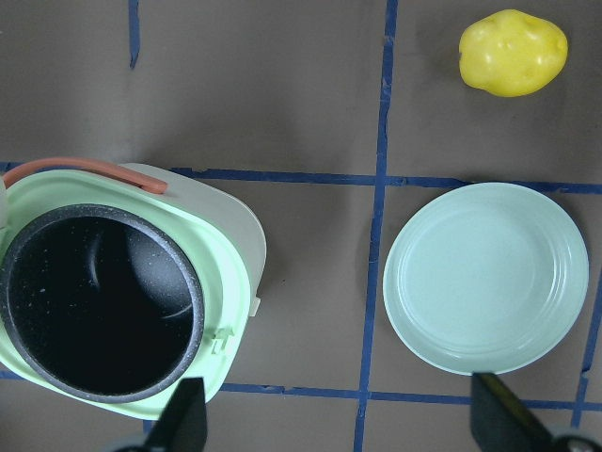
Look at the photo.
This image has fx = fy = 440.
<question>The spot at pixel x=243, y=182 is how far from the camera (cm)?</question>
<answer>44.3 cm</answer>
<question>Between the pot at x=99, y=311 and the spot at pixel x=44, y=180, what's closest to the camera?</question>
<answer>The spot at pixel x=44, y=180</answer>
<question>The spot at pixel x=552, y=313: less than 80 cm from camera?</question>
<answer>Yes</answer>
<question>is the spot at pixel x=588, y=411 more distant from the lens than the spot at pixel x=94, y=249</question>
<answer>Yes</answer>
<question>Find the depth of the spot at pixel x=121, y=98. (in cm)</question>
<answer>43.2 cm</answer>
